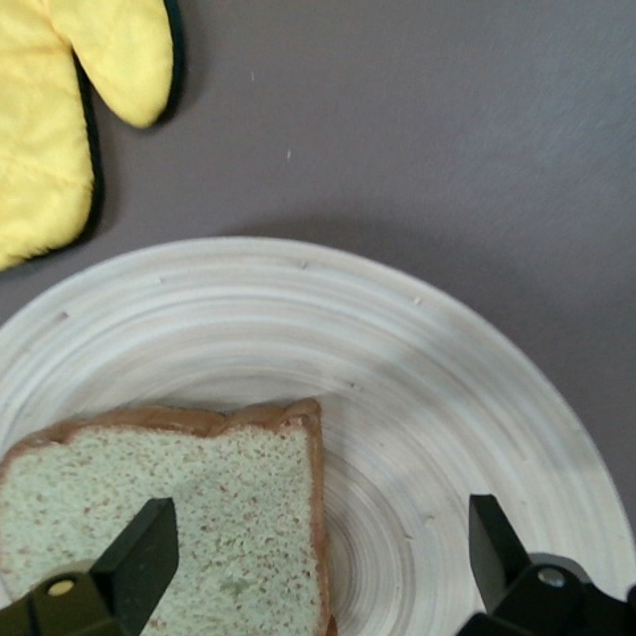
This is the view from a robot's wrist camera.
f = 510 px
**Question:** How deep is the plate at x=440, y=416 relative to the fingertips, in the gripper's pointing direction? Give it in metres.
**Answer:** 0.028 m

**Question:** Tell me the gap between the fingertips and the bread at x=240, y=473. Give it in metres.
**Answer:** 0.046 m

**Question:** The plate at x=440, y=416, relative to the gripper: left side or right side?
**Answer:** right

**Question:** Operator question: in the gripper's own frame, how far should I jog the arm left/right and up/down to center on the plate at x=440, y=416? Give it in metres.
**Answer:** 0.042 m to the right and 0.021 m up

